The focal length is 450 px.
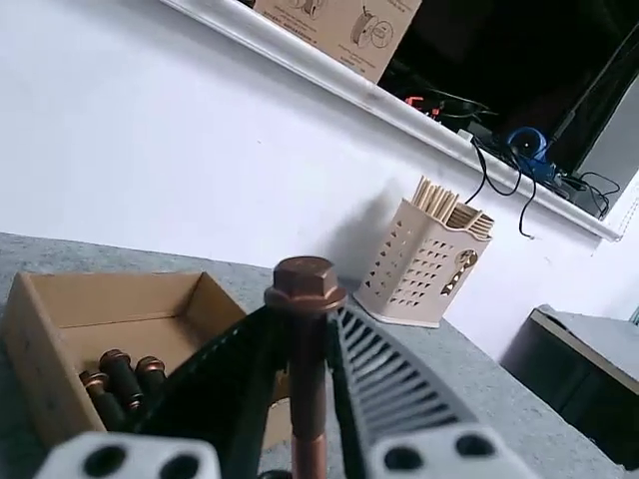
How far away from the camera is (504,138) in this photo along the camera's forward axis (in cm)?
92.8

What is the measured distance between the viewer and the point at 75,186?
434 millimetres

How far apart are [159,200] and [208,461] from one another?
1.484ft

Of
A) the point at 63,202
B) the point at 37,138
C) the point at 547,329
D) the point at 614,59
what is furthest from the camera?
the point at 547,329

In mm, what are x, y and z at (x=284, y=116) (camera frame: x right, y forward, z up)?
(-41, 526, 144)

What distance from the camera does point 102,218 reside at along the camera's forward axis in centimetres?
46.5

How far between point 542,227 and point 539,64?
0.340 metres

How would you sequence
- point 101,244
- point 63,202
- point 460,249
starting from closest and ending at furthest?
point 63,202 < point 101,244 < point 460,249

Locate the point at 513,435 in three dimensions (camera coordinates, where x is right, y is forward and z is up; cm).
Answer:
(21.7, 50.3, -21.8)

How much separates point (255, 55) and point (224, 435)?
45.2cm

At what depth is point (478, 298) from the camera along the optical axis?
991 millimetres

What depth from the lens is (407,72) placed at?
70.6cm

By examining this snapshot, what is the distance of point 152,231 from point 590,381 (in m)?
1.192

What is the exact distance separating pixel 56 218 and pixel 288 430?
30.3cm

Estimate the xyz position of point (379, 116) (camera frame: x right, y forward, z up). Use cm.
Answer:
(7.7, 56.6, 15.4)

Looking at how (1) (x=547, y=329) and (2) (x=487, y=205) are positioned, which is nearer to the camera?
(2) (x=487, y=205)

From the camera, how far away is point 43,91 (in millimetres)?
382

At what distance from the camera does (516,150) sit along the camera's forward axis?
92.1 centimetres

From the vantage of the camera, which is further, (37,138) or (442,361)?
(442,361)

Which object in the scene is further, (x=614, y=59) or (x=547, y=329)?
(x=547, y=329)

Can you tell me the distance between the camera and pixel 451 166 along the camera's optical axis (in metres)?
0.752

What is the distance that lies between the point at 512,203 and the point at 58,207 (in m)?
0.771

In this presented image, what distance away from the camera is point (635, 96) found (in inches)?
42.47
